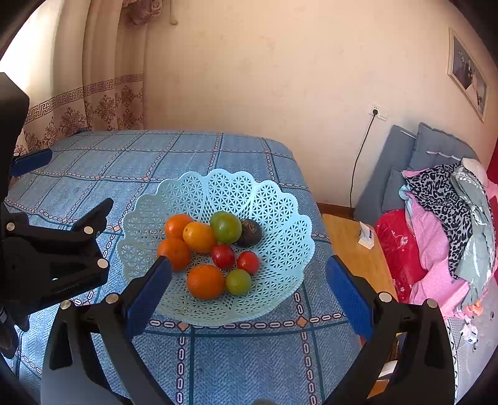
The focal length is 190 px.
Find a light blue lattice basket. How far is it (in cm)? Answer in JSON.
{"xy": [286, 248], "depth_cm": 21.9}
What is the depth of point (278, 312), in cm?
18.2
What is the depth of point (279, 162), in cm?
44.0
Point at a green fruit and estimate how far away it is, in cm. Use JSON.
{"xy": [237, 280], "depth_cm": 17.5}
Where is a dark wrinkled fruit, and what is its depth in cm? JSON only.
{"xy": [251, 235], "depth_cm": 23.0}
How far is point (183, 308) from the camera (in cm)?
15.0
